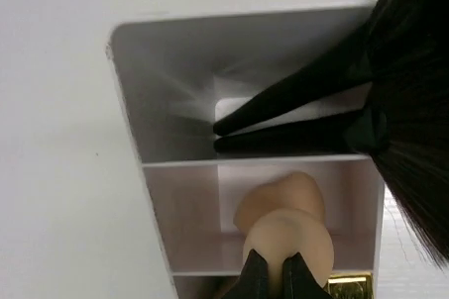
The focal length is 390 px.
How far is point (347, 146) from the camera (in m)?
0.148
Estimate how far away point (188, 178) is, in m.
0.196
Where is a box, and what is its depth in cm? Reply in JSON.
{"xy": [187, 71], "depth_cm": 17.9}
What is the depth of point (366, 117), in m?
0.137
